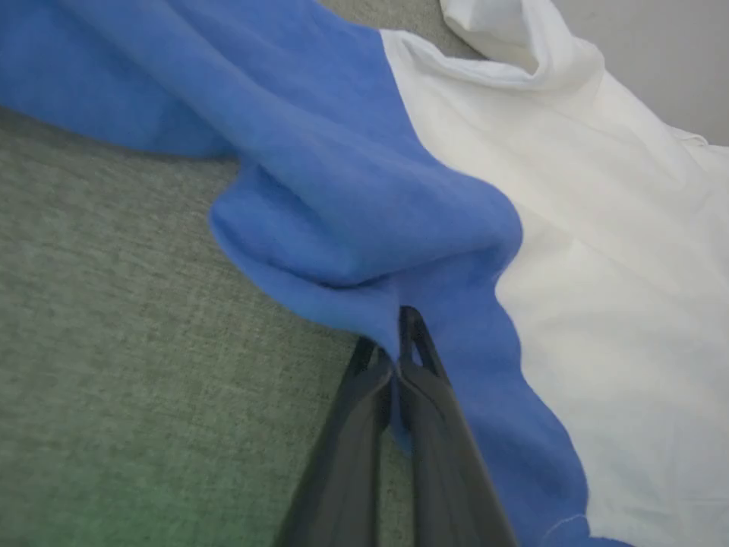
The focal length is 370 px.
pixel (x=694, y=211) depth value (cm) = 19.2
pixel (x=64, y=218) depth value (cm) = 9.0
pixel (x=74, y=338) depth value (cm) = 8.5
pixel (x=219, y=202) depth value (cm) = 10.0
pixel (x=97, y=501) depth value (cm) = 8.0
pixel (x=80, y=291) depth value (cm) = 8.7
